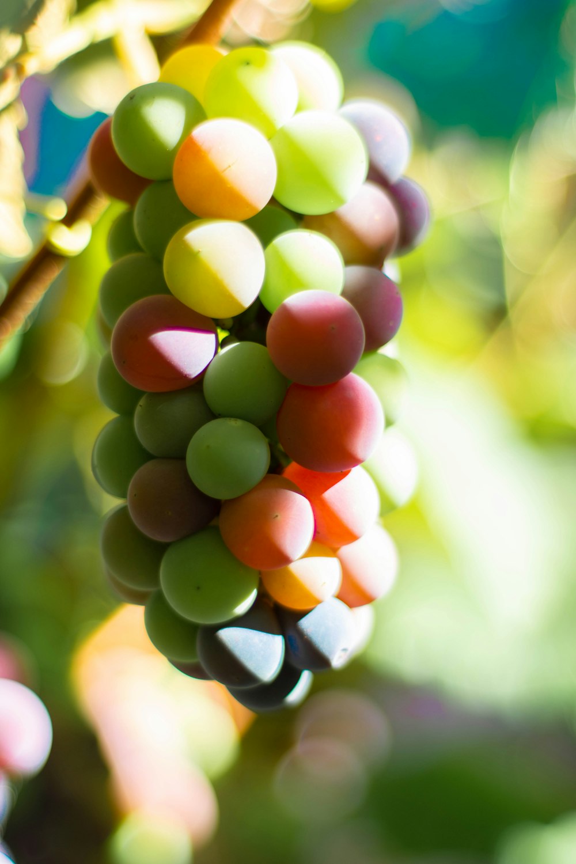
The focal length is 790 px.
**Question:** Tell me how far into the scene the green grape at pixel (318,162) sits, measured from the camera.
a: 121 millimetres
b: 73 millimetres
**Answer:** a

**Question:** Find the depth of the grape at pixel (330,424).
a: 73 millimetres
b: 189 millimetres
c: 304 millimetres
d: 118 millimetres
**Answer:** d

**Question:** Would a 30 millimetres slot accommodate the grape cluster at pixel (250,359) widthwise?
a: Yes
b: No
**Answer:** b

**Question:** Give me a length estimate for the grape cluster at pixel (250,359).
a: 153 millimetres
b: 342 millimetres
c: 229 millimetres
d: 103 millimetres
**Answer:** d

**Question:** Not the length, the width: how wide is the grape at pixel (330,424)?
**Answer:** 16 millimetres

